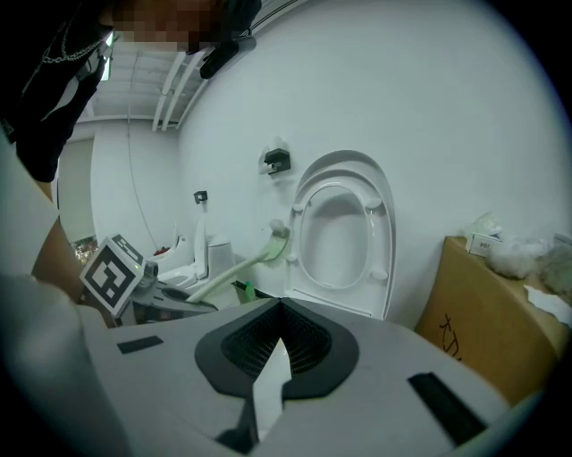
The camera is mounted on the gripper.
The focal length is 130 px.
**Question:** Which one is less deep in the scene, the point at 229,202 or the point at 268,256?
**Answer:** The point at 268,256.

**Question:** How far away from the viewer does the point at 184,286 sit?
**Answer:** 29.7 inches.

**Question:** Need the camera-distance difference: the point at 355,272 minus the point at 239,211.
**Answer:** -28.1 inches.

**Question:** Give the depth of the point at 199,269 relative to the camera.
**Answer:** 36.3 inches.

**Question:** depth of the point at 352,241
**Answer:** 17.3 inches.

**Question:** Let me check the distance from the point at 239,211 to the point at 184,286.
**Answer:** 28.6 inches.

